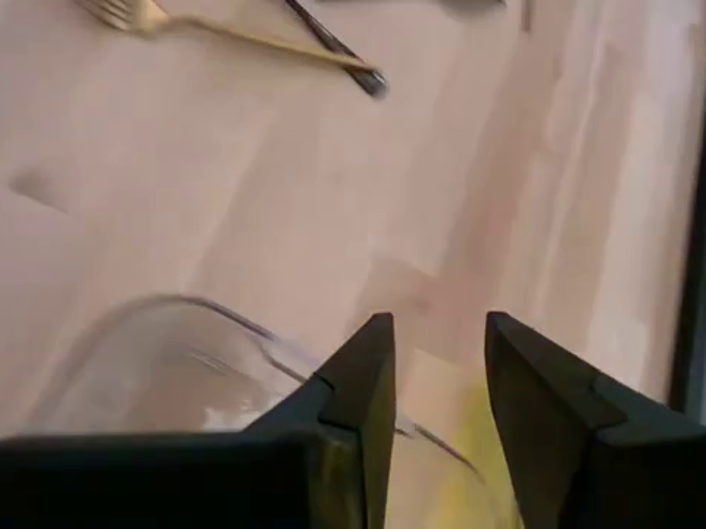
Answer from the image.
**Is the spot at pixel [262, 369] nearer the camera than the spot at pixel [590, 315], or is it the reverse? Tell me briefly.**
Going with the spot at pixel [262, 369].

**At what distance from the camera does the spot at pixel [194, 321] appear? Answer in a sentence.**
Its depth is about 262 mm.

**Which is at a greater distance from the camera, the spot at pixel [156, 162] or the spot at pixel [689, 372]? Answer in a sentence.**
That's the spot at pixel [689, 372].

